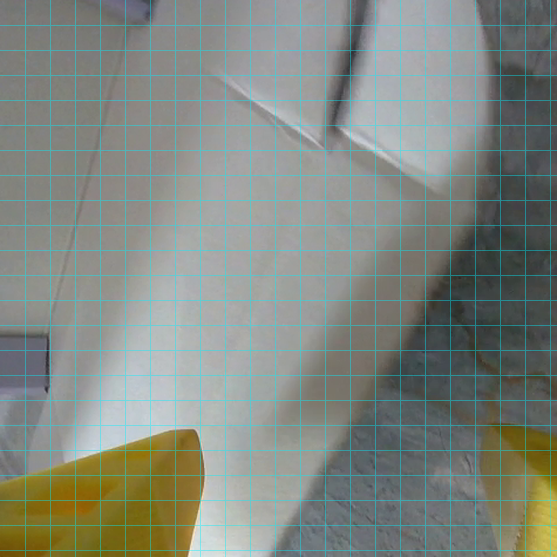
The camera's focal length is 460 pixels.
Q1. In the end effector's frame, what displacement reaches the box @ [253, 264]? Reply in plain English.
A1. Shift 3 cm left, 1 cm up and 8 cm forward.

